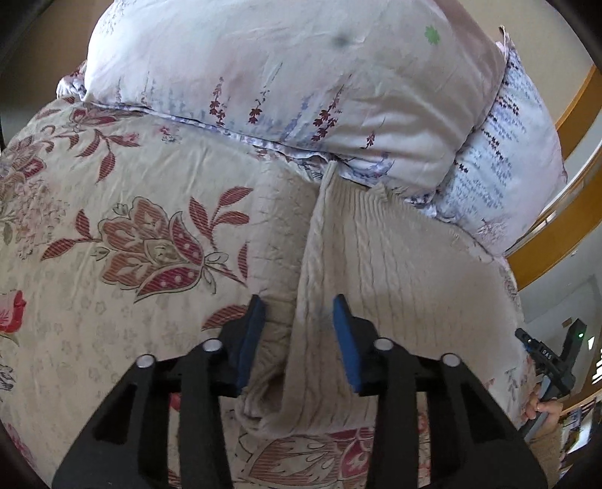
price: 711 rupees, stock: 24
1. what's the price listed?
711 rupees
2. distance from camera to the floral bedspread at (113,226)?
Around 11.9 cm
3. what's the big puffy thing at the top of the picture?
a pillow
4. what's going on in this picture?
a black gripper with blue-tipped fingers is held over a cream knitted garment on a floral bedspread, with pillows behind it and a hand holding another black device at the right.
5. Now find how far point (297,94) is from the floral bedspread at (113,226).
Around 18.2 cm
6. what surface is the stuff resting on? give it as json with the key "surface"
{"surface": "bed"}
